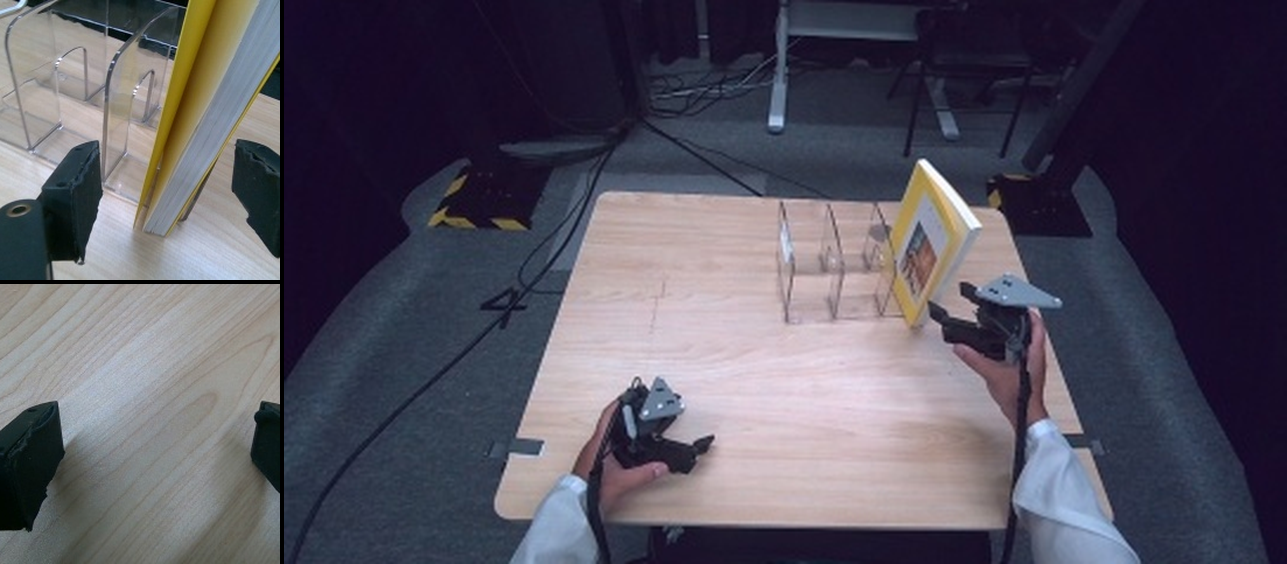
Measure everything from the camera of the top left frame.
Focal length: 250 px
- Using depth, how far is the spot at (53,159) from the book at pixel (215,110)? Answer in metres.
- 0.183 metres or so.
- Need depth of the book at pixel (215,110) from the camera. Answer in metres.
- Roughly 0.116 metres.
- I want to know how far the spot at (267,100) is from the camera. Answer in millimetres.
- 372 millimetres, roughly.
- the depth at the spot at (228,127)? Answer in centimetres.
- Depth: 12.0 centimetres.
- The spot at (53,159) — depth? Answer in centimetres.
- Depth: 25.1 centimetres.
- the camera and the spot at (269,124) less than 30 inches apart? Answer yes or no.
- yes
